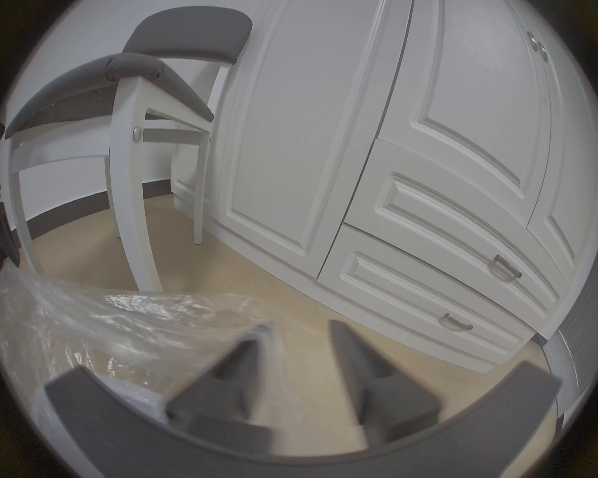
Q: What's the camera depth reading for the spot at pixel (396, 156)?
A: Somewhere near 25.1 cm.
Q: What's the spatial distance between the spot at pixel (217, 191) and the spot at pixel (396, 156)?
A: Around 51.4 cm.
Q: farther from camera: the spot at pixel (433, 134) than the spot at pixel (335, 239)? Reply YES or NO.
A: NO
Q: Is the spot at pixel (378, 150) or the spot at pixel (258, 264) the nearer one?
A: That's the spot at pixel (378, 150).
Q: What distance separates the spot at pixel (187, 171) from the camera?
A: Maybe 53.9 cm.
